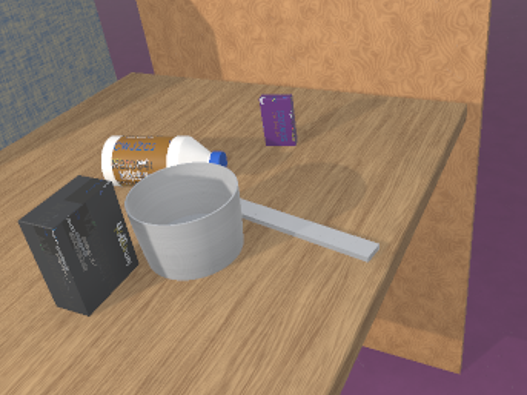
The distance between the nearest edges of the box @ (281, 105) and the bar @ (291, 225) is 132 mm.
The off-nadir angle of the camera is 56°.
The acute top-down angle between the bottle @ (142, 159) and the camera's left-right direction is 15°.
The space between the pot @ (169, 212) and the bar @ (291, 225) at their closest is 13 mm.
